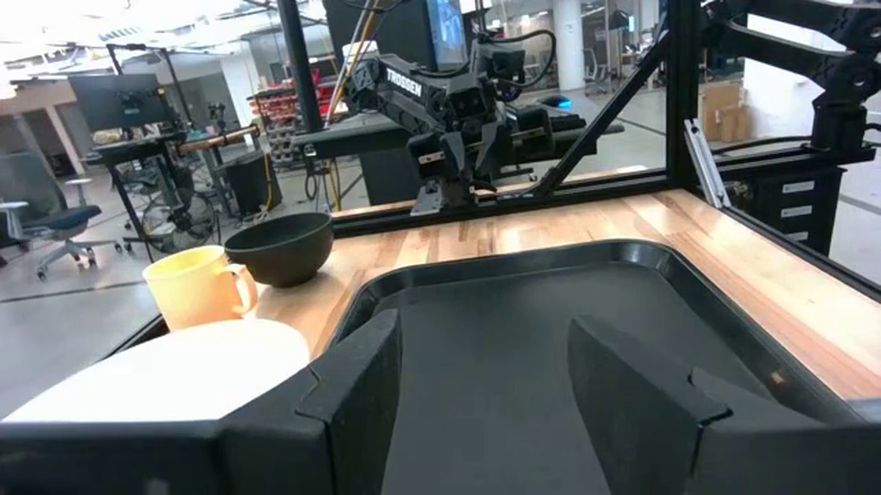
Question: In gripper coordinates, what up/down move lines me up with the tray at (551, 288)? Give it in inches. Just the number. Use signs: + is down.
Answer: 6.4

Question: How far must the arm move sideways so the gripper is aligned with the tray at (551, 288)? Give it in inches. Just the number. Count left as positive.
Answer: -4.5

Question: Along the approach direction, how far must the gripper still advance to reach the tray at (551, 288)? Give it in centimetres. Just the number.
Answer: 37.9

